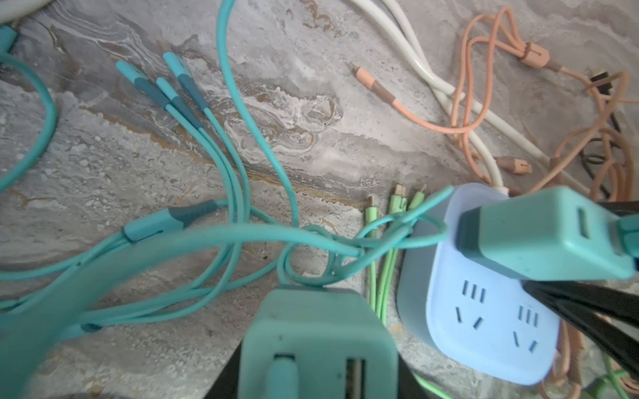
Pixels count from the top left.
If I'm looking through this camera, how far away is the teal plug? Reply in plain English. Roughly 5.6 centimetres.
